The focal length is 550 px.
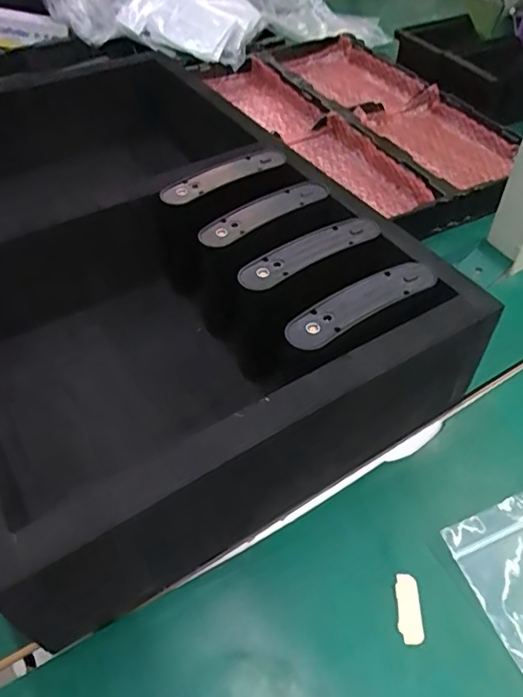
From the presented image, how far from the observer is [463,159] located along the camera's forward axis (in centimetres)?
72.1

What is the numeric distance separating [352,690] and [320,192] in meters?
0.365

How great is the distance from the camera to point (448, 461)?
42.3cm

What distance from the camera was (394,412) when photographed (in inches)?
15.79

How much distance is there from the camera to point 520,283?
0.563 metres

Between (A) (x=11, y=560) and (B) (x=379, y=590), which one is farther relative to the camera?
(B) (x=379, y=590)

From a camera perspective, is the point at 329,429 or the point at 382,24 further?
the point at 382,24

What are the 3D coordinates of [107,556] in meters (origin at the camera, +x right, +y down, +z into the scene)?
(-0.083, 0.112, 0.295)

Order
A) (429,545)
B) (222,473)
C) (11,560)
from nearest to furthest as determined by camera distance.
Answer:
(11,560)
(222,473)
(429,545)

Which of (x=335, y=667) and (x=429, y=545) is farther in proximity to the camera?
(x=429, y=545)

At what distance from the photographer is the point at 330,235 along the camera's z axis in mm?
428

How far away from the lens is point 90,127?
75.8cm

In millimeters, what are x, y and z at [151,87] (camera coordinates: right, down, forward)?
(-142, -339, 713)

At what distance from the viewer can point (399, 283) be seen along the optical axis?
0.391 metres

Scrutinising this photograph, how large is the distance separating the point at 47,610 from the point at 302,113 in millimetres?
703

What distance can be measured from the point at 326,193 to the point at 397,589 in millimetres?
310

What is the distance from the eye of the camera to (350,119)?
2.341 ft

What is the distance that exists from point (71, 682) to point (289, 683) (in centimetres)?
13.2

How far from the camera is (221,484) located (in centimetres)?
31.5

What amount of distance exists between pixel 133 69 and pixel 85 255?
293 millimetres

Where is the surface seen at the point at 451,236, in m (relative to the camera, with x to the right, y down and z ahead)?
(0.214, -0.126, 0.619)

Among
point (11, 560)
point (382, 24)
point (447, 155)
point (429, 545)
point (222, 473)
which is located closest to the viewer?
point (11, 560)

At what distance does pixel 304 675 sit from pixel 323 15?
3.356ft
